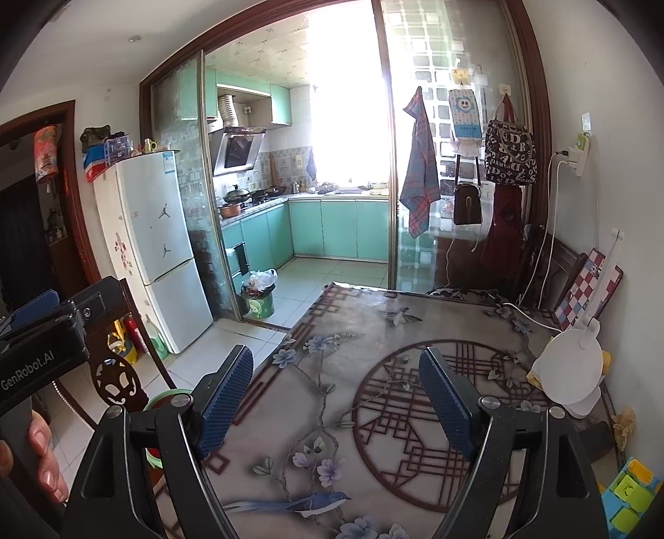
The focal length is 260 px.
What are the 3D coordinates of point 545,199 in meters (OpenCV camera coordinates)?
(0.945, -0.360, 0.804)

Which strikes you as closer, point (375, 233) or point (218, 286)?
point (218, 286)

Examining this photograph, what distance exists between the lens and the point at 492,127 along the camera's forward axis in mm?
749

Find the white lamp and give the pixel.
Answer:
(569, 369)

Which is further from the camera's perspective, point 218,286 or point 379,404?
point 218,286

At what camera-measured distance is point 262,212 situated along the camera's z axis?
2.52 m

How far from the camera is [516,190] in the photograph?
89.7 centimetres

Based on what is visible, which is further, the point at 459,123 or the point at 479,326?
the point at 459,123

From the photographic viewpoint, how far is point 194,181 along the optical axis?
161.9 centimetres

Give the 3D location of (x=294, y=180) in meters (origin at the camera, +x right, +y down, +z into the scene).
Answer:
(-0.529, -1.389, 3.348)

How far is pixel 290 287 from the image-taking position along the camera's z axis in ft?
8.33

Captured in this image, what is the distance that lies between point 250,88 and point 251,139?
641mm

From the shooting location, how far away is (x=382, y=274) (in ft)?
8.69

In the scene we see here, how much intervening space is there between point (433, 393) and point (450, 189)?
3.797 feet

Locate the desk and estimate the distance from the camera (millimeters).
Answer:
[374, 353], 584 millimeters

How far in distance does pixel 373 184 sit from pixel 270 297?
1869 millimetres

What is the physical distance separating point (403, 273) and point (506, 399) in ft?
3.32

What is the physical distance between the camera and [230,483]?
0.30m

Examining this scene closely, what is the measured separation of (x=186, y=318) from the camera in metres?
1.72
